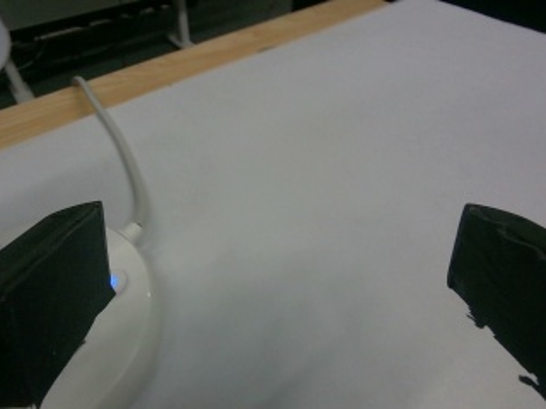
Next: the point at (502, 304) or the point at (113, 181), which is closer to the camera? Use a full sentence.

From the camera's viewpoint, the closer of the point at (502, 304) and the point at (113, 181) is the point at (502, 304).

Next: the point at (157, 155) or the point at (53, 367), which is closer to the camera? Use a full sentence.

From the camera's viewpoint, the closer of the point at (157, 155) and the point at (53, 367) is the point at (53, 367).

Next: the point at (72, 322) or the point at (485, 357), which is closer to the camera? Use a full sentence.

From the camera's viewpoint, the closer of the point at (72, 322) and the point at (485, 357) is the point at (72, 322).

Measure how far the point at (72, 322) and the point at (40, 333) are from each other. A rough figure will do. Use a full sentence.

From the point at (72, 322) to the point at (40, 333) it is 0.01 m.

